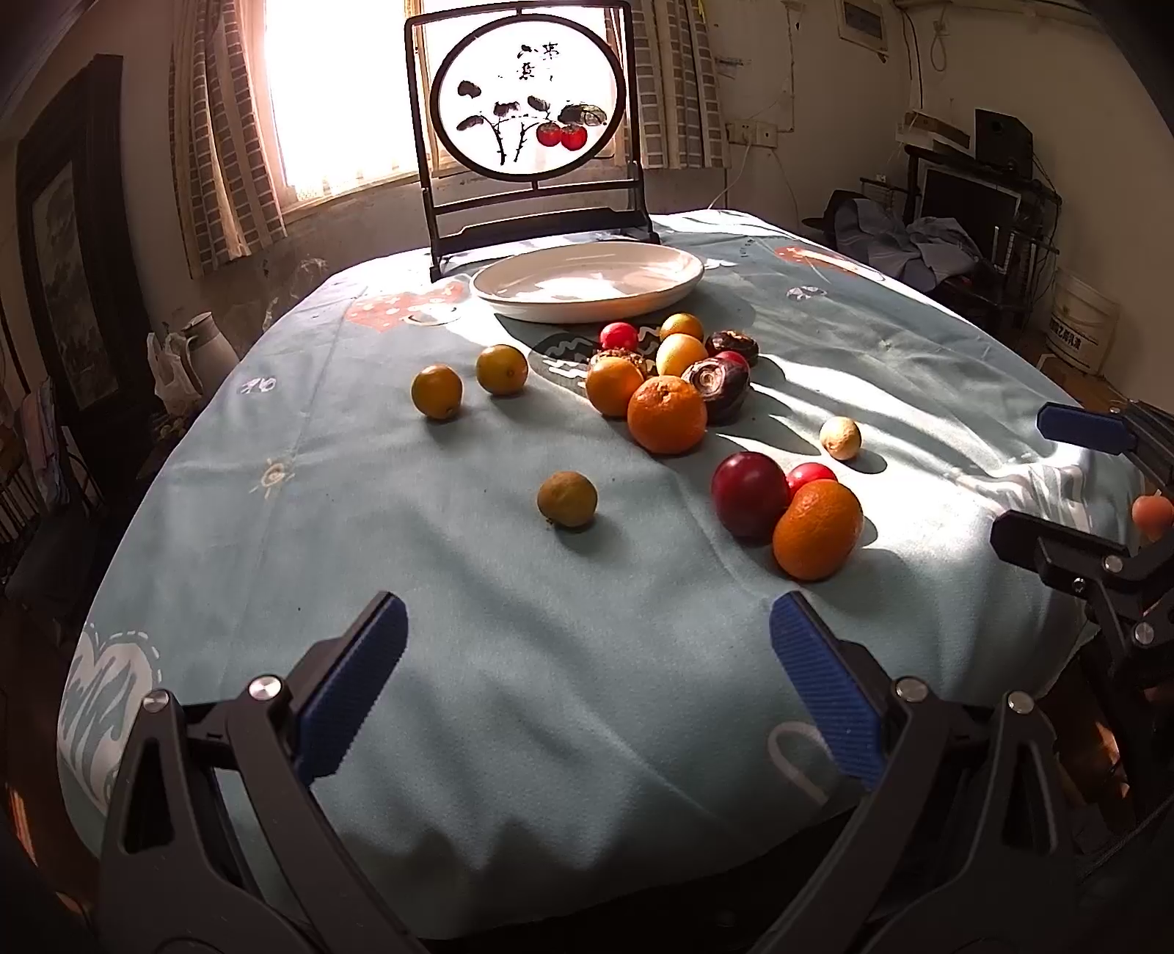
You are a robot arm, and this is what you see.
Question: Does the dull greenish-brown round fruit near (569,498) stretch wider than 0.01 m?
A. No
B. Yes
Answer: B

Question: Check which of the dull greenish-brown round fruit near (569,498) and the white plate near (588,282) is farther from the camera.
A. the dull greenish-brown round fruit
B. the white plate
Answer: B

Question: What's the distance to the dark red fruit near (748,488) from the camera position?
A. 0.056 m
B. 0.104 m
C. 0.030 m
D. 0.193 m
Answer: D

